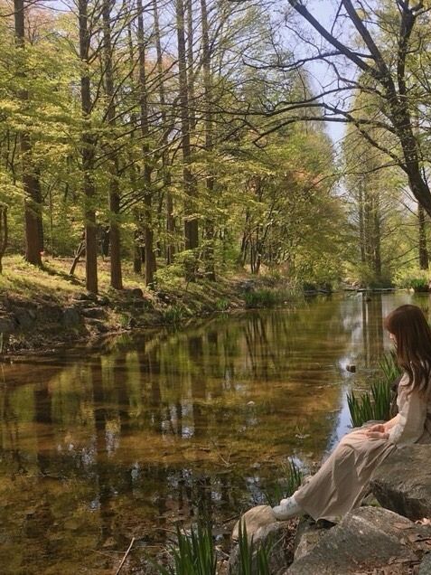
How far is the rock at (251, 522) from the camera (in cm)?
375.2
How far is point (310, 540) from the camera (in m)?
3.02
